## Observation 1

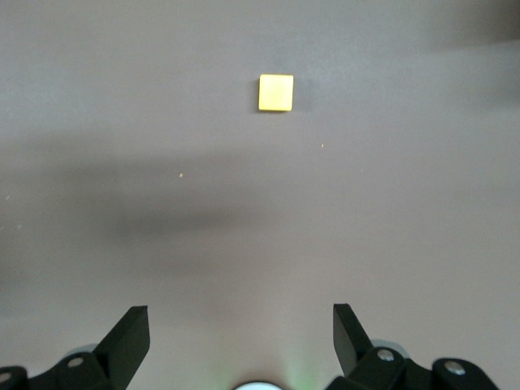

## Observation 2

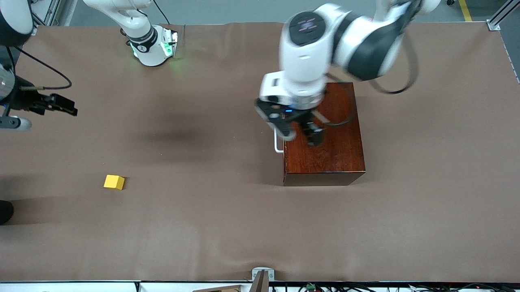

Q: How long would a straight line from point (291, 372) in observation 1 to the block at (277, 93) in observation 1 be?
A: 55.9 cm
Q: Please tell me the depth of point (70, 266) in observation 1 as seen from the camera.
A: 59.0 cm
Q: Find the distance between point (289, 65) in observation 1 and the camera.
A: 49.6 cm
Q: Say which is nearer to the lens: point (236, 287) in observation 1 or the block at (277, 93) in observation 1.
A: The block at (277, 93) in observation 1
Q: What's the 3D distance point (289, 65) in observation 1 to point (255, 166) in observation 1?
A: 17.1 cm
